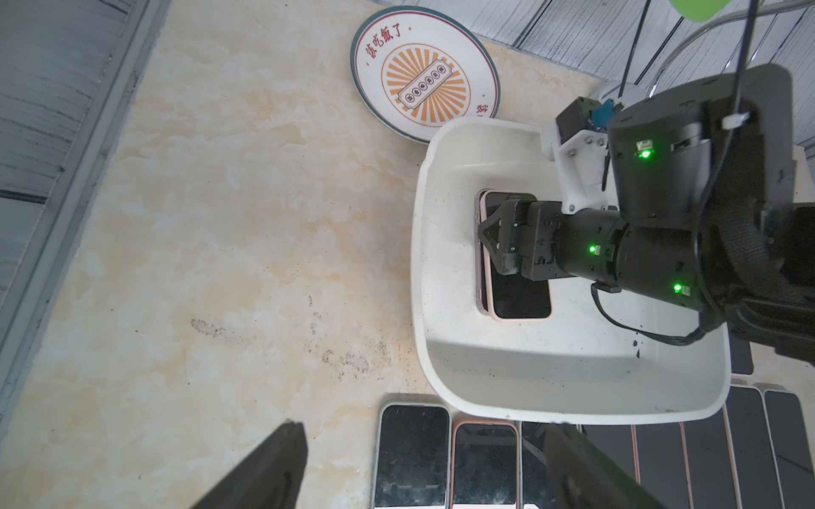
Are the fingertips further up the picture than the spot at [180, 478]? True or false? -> True.
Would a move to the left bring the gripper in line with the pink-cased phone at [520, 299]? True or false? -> false
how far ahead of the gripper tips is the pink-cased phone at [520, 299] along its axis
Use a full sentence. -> The approach depth from the fingertips to the pink-cased phone at [520, 299] is about 22.1 centimetres.
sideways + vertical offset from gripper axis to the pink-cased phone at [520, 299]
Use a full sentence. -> The alignment correction needed for the pink-cased phone at [520, 299] in the gripper frame is 12.1 centimetres right and 9.4 centimetres down.
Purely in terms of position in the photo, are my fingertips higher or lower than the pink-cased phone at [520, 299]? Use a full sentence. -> In the photo, the fingertips appear lower than the pink-cased phone at [520, 299].
